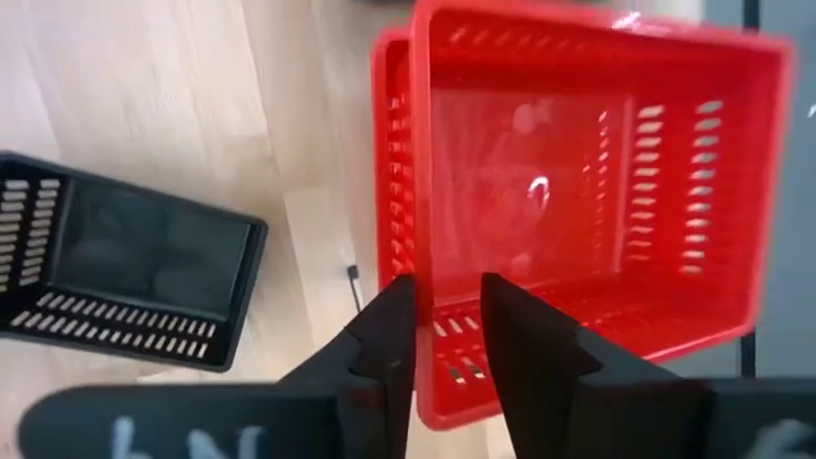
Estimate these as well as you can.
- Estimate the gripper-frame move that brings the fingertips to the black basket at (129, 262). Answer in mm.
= 215 to the left, 74 down, 179 forward
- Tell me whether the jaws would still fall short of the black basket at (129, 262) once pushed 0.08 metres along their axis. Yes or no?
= Yes
